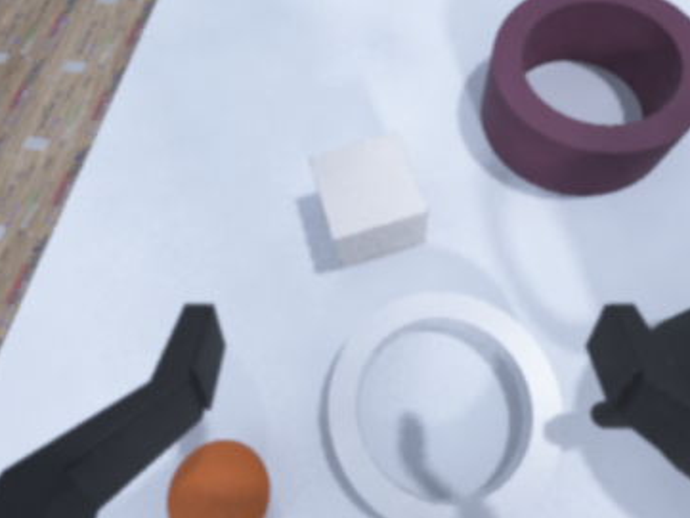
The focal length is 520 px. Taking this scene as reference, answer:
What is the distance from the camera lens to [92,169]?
1.044 ft

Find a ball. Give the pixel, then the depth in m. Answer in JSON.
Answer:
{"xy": [218, 496], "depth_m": 0.213}

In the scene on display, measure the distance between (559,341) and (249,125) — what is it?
0.696 ft

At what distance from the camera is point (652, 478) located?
9.20 inches

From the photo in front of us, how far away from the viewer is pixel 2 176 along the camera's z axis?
1.233 meters

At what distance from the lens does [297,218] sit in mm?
292

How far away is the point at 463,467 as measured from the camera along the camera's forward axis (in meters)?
0.244

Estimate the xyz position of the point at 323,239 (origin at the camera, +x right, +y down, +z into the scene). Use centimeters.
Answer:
(-1.1, -1.1, 28.6)

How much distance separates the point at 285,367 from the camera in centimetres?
26.7

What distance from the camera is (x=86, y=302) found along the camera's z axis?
0.291m

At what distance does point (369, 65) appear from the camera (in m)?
0.319

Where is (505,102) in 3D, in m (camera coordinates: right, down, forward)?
(0.079, -0.077, 0.247)

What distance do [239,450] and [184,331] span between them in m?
0.136
